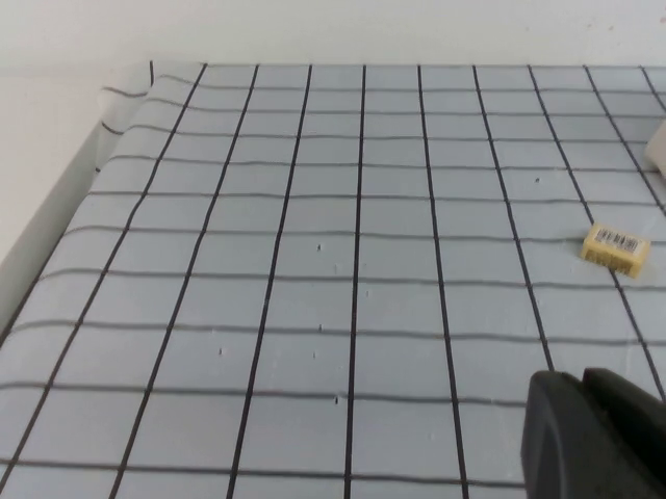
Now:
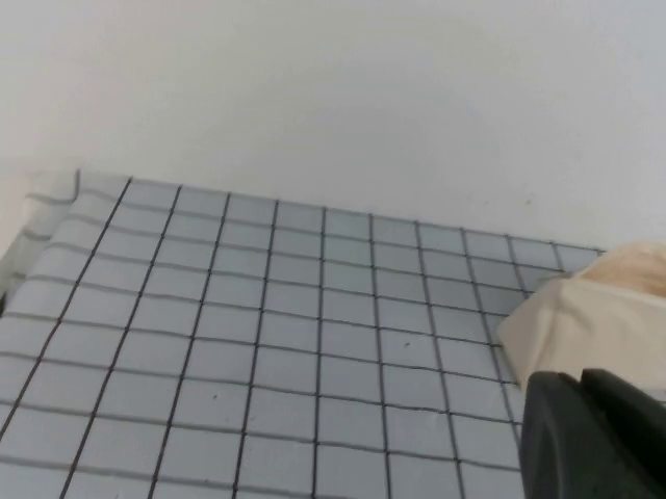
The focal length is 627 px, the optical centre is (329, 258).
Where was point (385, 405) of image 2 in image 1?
[519, 240]
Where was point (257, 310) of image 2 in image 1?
[356, 166]
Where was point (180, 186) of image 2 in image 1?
[258, 64]
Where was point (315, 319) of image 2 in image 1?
[423, 168]
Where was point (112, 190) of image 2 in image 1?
[188, 75]
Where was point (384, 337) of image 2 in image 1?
[507, 176]
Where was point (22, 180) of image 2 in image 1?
[97, 79]
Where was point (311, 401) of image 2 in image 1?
[430, 243]
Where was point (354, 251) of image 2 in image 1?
[459, 101]
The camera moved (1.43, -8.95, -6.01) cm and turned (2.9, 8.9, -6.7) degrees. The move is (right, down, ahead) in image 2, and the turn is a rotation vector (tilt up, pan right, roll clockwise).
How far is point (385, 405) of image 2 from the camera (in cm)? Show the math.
Same point in image 1: (519, 240)
Lens distortion: small
Without the rotation = (519, 240) rotated by (-2.9, -8.9, 6.7) degrees = (416, 288)
Shift in y = 288 - 405 = -117 px
Pixels from centre = 288 - 258 = 30 px
Depth = (focal length * move down - pixels from centre * move ahead) / shift = (627 * (-8.95) - 30 * (-6.01)) / (-117) = (-5611.65 - (-180.3)) / (-117) = -5431.35 / (-117) = 46.4 cm
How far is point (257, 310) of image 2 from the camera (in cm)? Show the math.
Same point in image 1: (356, 166)
Lens distortion: small
Without the rotation = (356, 166) rotated by (-2.9, -8.9, 6.7) degrees = (267, 196)
Shift in y = 196 - 310 = -114 px
Pixels from centre = 196 - 258 = -62 px
Depth = (focal length * move down - pixels from centre * move ahead) / shift = (627 * (-8.95) - (-62) * (-6.01)) / (-114) = (-5611.65 - 372.62) / (-114) = -5984.27 / (-114) = 52.5 cm
